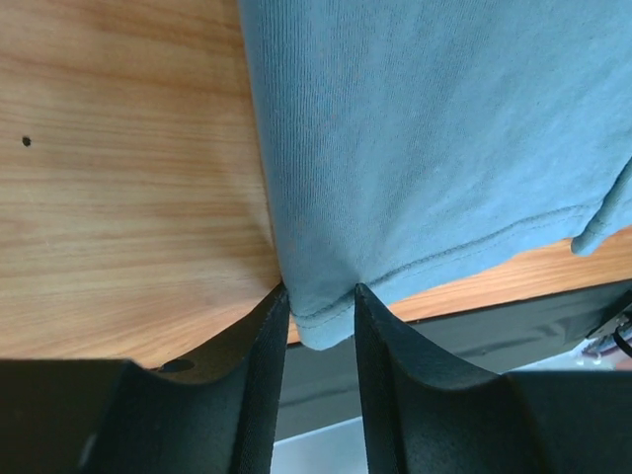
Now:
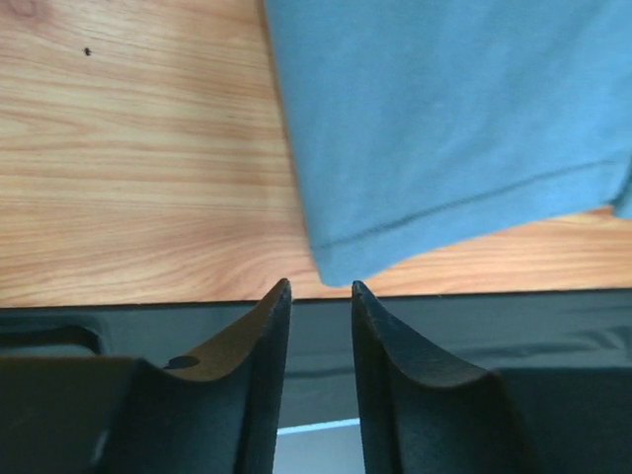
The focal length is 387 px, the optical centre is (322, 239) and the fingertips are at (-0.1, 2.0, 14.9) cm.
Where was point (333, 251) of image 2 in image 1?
[317, 319]
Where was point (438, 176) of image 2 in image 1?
[427, 232]
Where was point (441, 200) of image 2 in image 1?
[426, 253]
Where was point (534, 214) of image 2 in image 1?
[510, 254]
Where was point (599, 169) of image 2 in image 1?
[573, 212]
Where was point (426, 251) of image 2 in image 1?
[405, 297]
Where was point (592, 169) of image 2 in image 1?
[568, 213]
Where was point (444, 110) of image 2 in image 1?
[442, 172]
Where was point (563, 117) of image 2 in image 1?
[552, 169]
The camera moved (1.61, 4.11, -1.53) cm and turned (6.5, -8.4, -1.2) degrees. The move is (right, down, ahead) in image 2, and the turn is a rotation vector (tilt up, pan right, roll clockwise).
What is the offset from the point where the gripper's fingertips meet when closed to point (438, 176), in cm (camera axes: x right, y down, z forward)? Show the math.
Same point in image 1: (427, 232)
Lens distortion: small
With the camera's turn undone = (427, 232) rotated by (-6.5, 8.4, 1.2) degrees = (491, 280)
Disparity in y = 280 - 176 = 104 px
Pixels from centre = 280 - 239 = 41 px
Depth = (focal length × move down - pixels from centre × move ahead) / disparity = (387 × 4.11 - 41 × (-1.53)) / 104 = (1590.57 - (-62.73)) / 104 = 1653.3 / 104 = 15.9 cm
Right of the camera = (x - centre x) × depth / focal length = (438 - 322) × 15.9 / 387 = 4.8 cm
Down from the camera = (y - centre y) × depth / focal length = (176 - 239) × 15.9 / 387 = -2.6 cm
From the fingertips = (right, down, depth) - fingertips = (4.8, -2.6, 15.9) - (-0.1, 2.0, 14.9) = (4.9, -4.6, 1.0) cm
Between the fingers? no
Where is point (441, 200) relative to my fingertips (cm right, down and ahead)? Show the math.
Same point in image 1: (426, 253)
Lens distortion: small
With the camera's turn undone = (426, 253) rotated by (-6.5, 8.4, 1.2) degrees = (491, 302)
Disparity in y = 302 - 200 = 102 px
Pixels from centre = 302 - 239 = 63 px
Depth = (focal length × move down - pixels from centre × move ahead) / disparity = (387 × 4.11 - 63 × (-1.53)) / 102 = (1590.57 - (-96.39)) / 102 = 1686.96 / 102 = 16.5 cm
Right of the camera = (x - centre x) × depth / focal length = (441 - 322) × 16.5 / 387 = 5.1 cm
Down from the camera = (y - centre y) × depth / focal length = (200 - 239) × 16.5 / 387 = -1.7 cm
From the fingertips = (right, down, depth) - fingertips = (5.1, -1.7, 16.5) - (-0.1, 2.0, 14.9) = (5.2, -3.7, 1.6) cm
Between the fingers? no
